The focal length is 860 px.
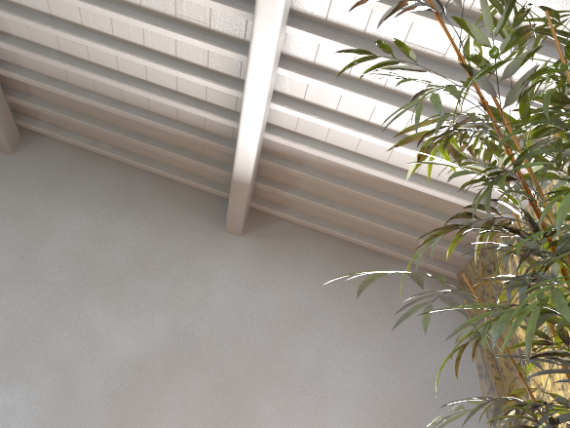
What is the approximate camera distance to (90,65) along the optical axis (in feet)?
18.4

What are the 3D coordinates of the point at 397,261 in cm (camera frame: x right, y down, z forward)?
(89, 38, 702)

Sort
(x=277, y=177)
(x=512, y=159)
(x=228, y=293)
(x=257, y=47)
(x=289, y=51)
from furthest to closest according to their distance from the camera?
(x=228, y=293) → (x=277, y=177) → (x=289, y=51) → (x=257, y=47) → (x=512, y=159)

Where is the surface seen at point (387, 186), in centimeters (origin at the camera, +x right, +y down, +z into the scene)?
(69, -19, 588)

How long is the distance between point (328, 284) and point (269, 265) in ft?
1.61

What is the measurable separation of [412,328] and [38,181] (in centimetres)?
320

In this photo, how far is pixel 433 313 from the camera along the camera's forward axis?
6908 mm

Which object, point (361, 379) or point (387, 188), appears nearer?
point (387, 188)

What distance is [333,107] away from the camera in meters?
5.13

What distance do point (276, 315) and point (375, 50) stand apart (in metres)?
2.93

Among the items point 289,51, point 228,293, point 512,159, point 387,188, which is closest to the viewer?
point 512,159

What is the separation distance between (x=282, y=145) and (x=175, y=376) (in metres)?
1.98

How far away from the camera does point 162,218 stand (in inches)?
273

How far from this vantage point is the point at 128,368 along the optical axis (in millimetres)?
6497

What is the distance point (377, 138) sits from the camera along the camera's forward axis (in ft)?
17.0

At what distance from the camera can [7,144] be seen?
679 centimetres

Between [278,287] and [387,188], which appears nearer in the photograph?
[387,188]

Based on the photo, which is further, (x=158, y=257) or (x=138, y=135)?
(x=158, y=257)

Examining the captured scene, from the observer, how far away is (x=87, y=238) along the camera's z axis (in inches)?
268

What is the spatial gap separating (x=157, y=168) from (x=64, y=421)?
2022 millimetres

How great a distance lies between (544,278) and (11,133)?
5.44 meters

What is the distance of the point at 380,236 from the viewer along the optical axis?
6.72 m

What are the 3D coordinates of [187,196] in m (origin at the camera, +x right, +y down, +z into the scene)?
(-0.80, -0.14, 7.02)
